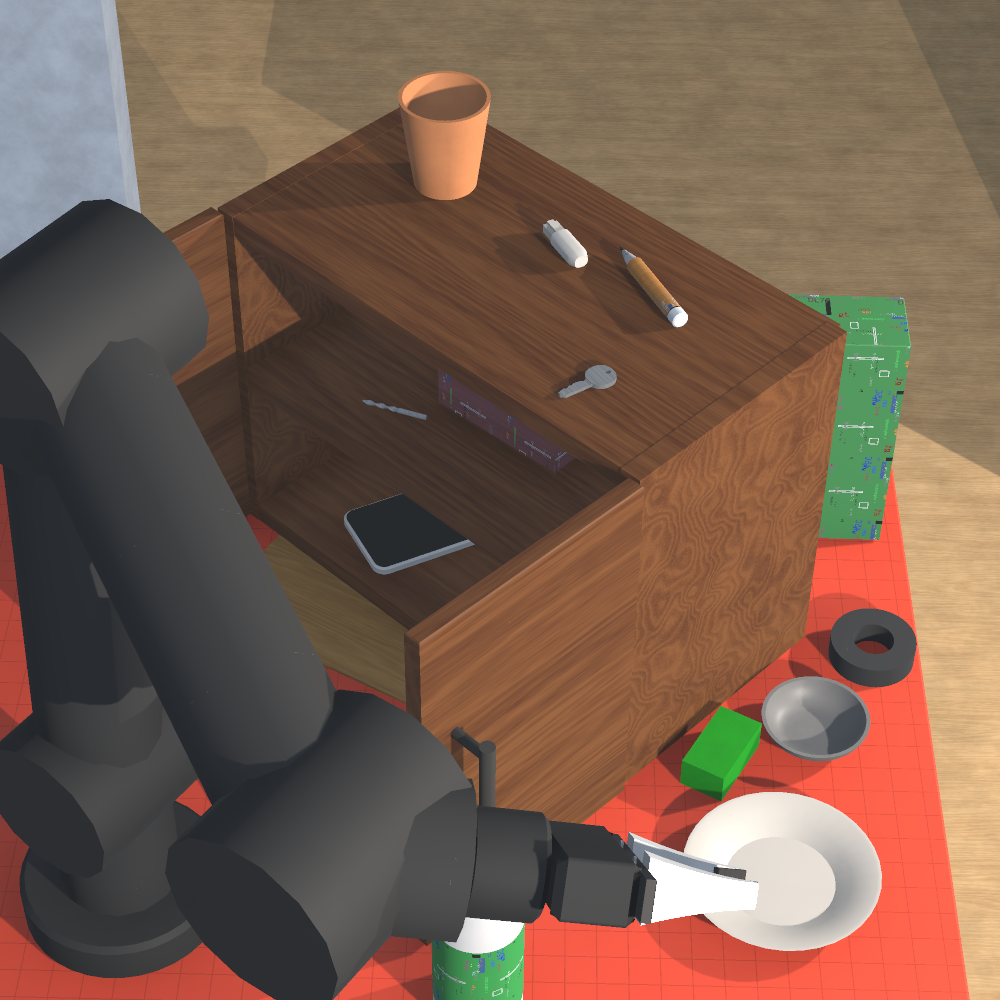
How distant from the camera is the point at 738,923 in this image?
1.65 meters

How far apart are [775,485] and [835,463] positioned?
0.696ft

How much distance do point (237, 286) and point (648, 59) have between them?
227.1 centimetres

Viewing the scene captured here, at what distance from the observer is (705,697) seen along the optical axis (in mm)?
1781

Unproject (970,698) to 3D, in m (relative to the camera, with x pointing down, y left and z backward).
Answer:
(0.245, -0.582, -2.895)

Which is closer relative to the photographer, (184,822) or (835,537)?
(184,822)

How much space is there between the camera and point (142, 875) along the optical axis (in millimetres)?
1599

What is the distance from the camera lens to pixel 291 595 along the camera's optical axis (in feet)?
6.20

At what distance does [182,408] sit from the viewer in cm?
126.1

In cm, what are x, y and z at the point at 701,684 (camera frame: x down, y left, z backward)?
(13.9, -15.2, -176.4)

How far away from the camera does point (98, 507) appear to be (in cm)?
122.1

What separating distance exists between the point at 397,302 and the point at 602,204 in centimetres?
19.1

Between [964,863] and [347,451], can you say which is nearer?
[347,451]

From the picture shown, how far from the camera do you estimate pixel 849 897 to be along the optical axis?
1.67m

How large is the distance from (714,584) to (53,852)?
19.81 inches

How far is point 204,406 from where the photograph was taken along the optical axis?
1.84 m
